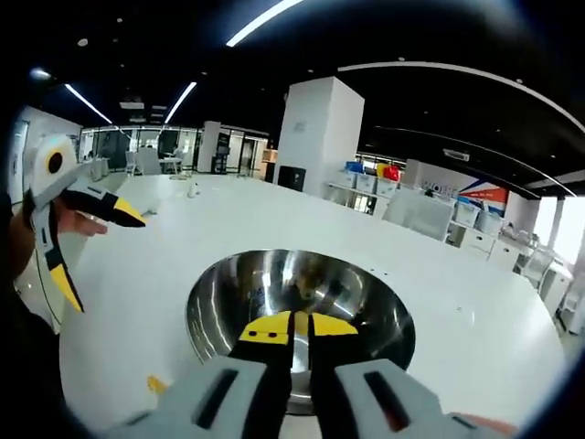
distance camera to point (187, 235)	42.4cm.
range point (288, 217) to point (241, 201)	25.9cm.
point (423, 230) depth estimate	103.9cm.
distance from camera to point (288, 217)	73.6cm.
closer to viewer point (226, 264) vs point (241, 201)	Point (226, 264).
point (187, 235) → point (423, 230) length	122.0cm.
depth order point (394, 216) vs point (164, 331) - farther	Point (394, 216).
